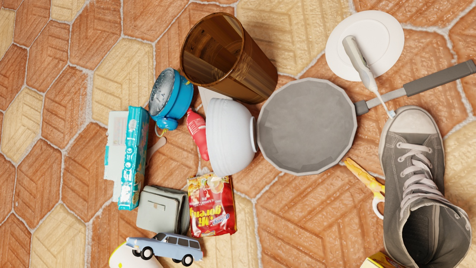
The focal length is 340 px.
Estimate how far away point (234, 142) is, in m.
0.60
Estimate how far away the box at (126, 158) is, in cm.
80.2
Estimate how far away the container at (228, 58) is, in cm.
64.4
